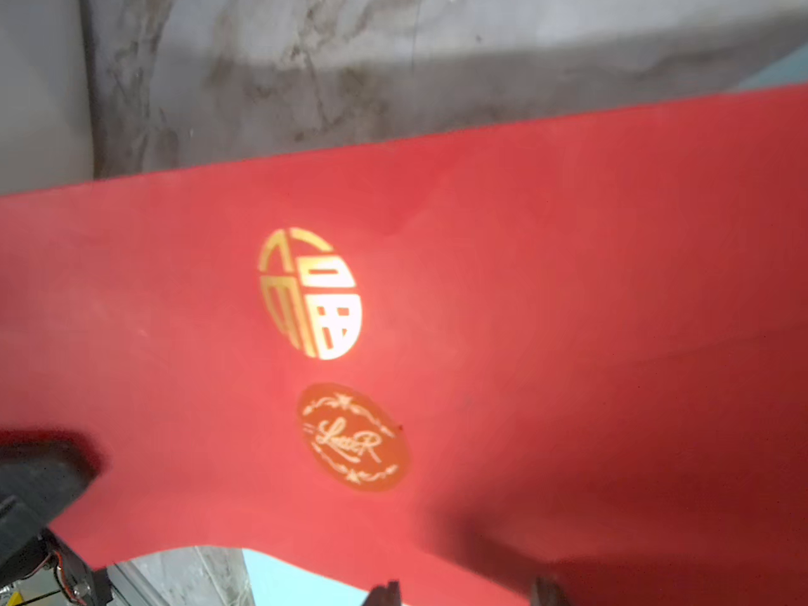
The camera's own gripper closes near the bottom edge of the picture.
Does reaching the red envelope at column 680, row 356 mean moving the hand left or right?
right

